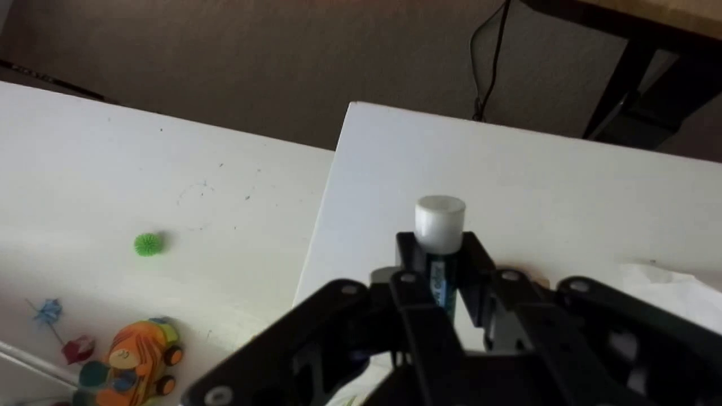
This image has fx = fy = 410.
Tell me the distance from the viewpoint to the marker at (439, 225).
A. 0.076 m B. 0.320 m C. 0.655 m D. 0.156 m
D

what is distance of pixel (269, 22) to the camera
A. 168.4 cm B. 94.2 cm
A

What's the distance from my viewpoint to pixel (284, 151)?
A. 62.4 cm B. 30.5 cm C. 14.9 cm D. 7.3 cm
A

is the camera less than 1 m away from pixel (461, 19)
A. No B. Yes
A

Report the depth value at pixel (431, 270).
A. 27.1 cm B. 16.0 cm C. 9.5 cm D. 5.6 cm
B

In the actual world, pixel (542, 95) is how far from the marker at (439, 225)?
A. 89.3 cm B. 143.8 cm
B

